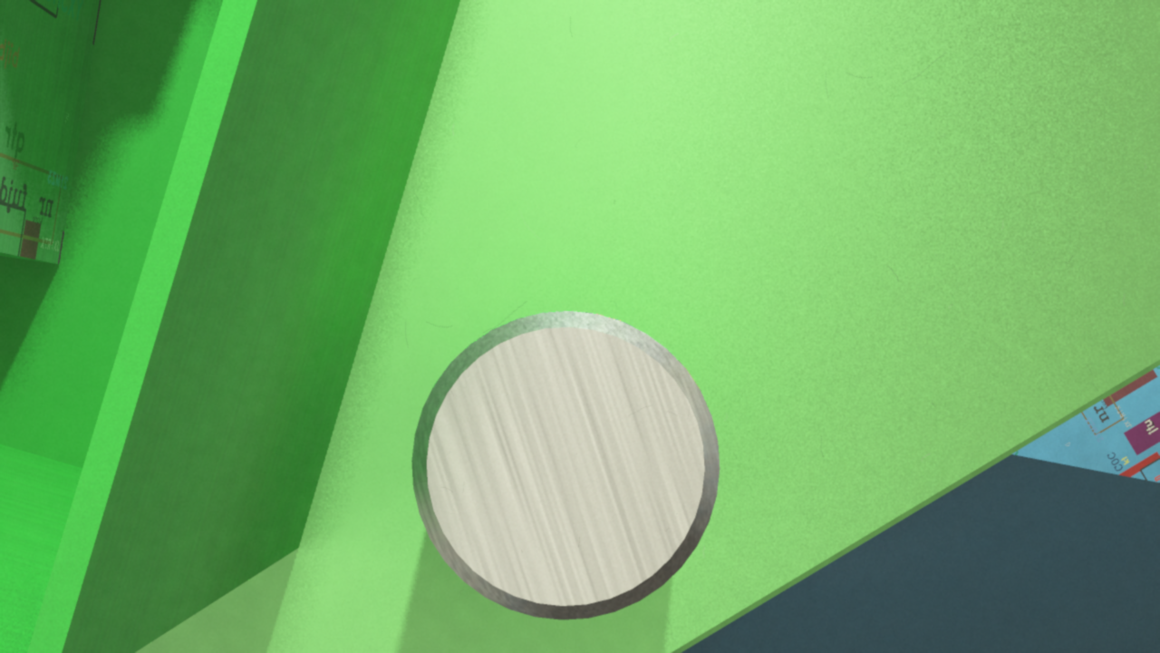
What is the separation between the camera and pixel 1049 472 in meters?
1.159

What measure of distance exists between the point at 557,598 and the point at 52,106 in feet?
0.703

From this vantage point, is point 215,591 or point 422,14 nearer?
point 215,591

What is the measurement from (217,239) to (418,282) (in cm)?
20.1

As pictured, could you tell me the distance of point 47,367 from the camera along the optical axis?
18.04 inches

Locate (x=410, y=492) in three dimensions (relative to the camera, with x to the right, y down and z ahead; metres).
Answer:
(-0.053, 0.052, 0.460)

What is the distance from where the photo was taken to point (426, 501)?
352 mm

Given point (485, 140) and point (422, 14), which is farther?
point (485, 140)

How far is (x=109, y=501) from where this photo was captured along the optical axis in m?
0.242

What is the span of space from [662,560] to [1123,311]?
19.7cm

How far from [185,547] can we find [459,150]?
192 millimetres

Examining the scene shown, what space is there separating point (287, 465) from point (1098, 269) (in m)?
0.256

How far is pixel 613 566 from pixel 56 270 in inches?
8.48

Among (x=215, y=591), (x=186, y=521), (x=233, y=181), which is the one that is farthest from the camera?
(x=215, y=591)

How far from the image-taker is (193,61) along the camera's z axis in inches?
18.16

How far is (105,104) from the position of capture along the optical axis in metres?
0.461

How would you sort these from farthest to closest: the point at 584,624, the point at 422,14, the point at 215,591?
the point at 584,624, the point at 422,14, the point at 215,591

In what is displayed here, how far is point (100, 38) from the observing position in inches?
18.16

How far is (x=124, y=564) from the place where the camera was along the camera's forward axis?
0.263 meters

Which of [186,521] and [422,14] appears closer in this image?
[186,521]

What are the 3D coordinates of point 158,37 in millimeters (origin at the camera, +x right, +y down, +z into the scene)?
(-132, -90, 461)

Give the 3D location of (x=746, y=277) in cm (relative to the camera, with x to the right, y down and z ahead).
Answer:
(5.2, -1.5, 46.3)

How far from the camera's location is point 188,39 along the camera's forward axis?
0.461m
